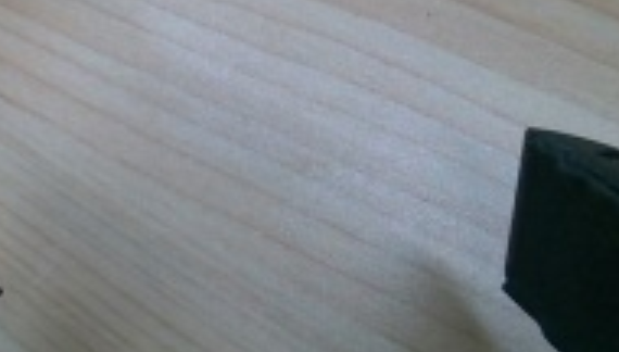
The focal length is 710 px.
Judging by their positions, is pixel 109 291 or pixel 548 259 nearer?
pixel 548 259

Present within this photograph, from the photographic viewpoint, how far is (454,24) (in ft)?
0.452

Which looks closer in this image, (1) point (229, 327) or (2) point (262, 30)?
(1) point (229, 327)

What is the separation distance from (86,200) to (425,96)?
0.205 feet

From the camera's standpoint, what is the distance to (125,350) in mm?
109

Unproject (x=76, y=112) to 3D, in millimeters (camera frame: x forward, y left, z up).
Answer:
(123, 42, 11)

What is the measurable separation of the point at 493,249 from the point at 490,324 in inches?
0.47

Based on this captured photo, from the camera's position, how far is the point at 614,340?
0.081 m

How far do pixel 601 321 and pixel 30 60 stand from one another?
10.0cm

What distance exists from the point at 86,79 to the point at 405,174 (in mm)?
59

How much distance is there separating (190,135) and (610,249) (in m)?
0.069

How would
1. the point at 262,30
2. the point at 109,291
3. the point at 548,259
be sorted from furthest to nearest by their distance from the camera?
the point at 262,30 > the point at 109,291 > the point at 548,259

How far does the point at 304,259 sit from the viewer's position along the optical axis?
0.385 ft

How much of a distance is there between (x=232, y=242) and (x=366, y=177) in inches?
1.00

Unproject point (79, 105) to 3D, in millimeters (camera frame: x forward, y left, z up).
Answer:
(123, 41, 13)

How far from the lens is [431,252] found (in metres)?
0.120

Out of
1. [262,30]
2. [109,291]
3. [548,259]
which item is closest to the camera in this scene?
[548,259]

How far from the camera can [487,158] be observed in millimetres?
128

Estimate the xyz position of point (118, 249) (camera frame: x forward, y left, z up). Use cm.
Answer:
(11.4, 3.1, -1.2)

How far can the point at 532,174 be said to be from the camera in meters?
0.091

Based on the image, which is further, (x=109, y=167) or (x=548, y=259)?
(x=109, y=167)

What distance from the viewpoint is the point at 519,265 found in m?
0.096

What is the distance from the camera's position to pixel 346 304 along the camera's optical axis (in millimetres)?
115
